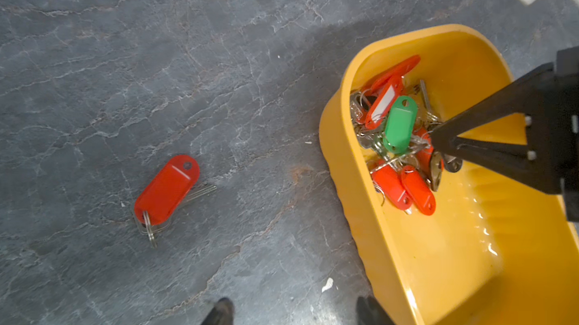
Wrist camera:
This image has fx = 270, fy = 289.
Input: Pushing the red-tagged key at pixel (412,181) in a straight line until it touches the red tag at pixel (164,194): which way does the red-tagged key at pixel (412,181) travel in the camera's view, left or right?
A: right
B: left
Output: B
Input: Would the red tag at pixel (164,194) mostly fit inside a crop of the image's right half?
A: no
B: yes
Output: A
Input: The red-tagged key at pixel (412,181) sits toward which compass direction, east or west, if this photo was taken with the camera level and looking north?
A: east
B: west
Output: A
